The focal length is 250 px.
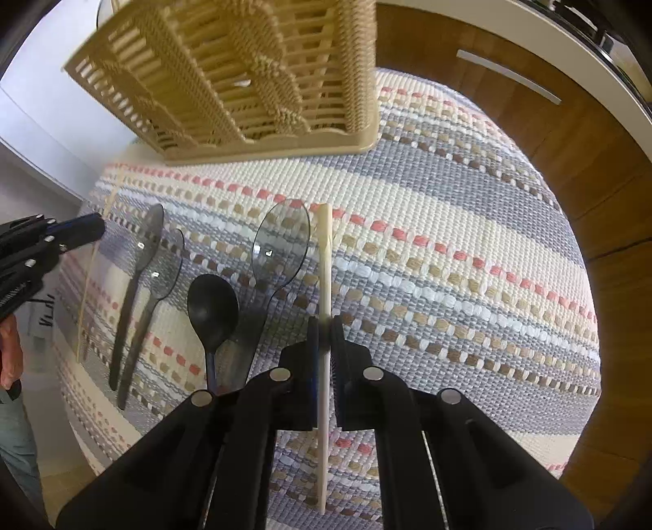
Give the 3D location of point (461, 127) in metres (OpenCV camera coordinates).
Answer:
(0.108, -0.109, 0.155)

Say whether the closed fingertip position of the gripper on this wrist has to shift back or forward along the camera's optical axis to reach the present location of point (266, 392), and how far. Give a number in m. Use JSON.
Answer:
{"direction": "back", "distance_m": 0.059}

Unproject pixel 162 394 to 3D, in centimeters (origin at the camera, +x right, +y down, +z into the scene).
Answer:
(-12.3, 9.7, 14.4)

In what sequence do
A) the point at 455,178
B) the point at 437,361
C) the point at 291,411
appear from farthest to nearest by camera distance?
the point at 455,178 → the point at 437,361 → the point at 291,411

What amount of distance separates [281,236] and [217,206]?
0.059 meters

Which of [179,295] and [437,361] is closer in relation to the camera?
[437,361]

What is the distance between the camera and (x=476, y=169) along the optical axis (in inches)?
5.82

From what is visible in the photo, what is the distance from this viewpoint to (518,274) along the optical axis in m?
0.130

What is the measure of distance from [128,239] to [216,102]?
154mm

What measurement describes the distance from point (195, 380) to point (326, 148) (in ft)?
0.599

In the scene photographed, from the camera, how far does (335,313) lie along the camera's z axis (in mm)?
141

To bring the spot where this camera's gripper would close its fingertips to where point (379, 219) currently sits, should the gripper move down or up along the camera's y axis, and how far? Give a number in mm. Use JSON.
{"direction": "up", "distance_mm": 65}

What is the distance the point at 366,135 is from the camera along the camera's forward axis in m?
0.145

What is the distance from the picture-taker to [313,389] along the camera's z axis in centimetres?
7.7

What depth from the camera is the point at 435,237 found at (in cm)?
14.3

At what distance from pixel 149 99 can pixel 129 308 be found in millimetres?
159

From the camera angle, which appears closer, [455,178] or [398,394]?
[398,394]

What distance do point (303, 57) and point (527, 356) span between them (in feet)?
0.703

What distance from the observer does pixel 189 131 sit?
0.137 metres

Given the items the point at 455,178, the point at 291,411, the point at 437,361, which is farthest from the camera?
the point at 455,178

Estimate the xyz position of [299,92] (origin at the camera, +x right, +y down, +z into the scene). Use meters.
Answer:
(-0.013, -0.091, 0.108)

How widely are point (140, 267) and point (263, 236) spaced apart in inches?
4.55

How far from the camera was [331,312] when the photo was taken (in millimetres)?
141

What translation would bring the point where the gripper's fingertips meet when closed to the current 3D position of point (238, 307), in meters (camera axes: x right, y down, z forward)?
(-0.052, -0.012, 0.013)

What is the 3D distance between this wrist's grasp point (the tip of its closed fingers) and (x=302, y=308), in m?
0.024

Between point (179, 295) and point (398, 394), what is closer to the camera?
point (398, 394)

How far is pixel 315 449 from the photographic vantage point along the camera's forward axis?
0.409ft
